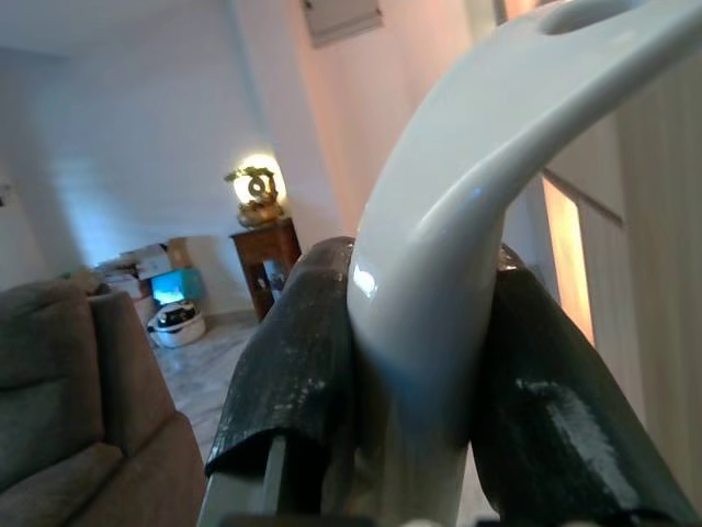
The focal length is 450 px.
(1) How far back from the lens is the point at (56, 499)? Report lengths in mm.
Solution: 841 mm
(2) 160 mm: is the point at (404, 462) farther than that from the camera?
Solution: No
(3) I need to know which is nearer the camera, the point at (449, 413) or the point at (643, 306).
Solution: The point at (449, 413)
